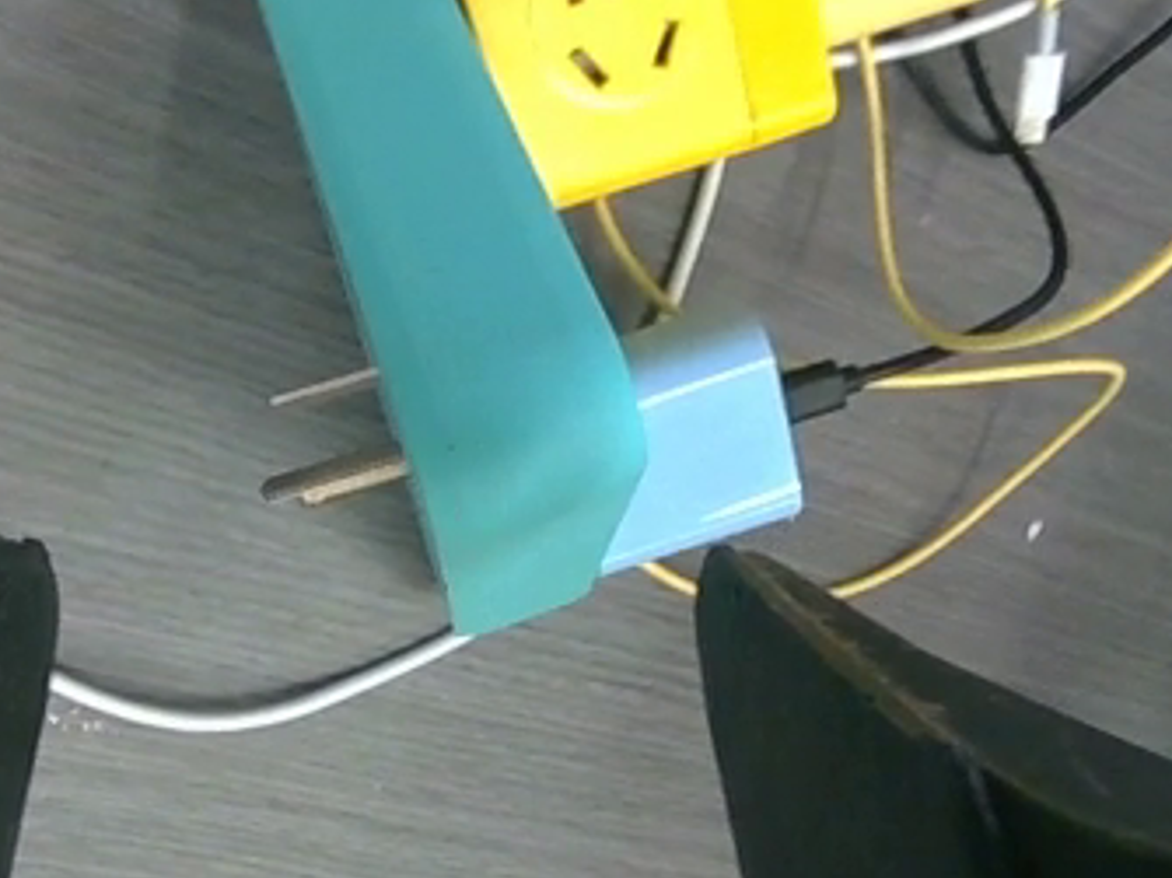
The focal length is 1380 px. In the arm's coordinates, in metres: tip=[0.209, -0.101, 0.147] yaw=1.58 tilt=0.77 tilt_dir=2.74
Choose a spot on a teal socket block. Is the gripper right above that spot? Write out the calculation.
Teal socket block: pixel (512, 411)
Spot straight below the gripper: (126, 393)
Offset right in the image ≈ 0.025 m
Offset up in the image ≈ 0.015 m
Image right, in the arm's axes = (cos(yaw), sin(yaw)) = (cos(1.58), sin(1.58)) = (-0.009, 1.000)
Image up, in the arm's axes = (-sin(yaw), cos(yaw)) = (-1.000, -0.009)
Move = offset right × image right + offset up × image up = 0.025 × (-0.009, 1.000) + 0.015 × (-1.000, -0.009) = (-0.015, 0.025) m
Target = tip + move = (0.209, -0.101) + (-0.015, 0.025) = (0.194, -0.076) m
Distance to move = √((-0.015)² + 0.025²) = 0.029 m
Lined up (within 0.02 m)? 0.029 ≥ 0.02, so no
